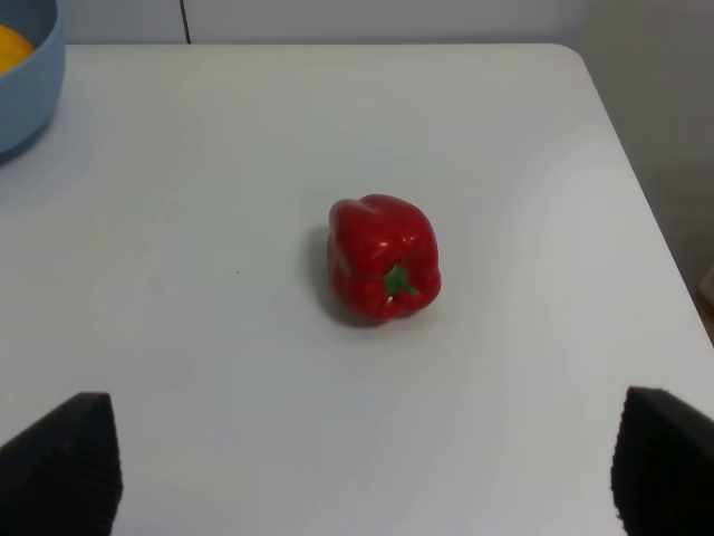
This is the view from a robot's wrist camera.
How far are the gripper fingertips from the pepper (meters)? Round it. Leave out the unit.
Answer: 0.31
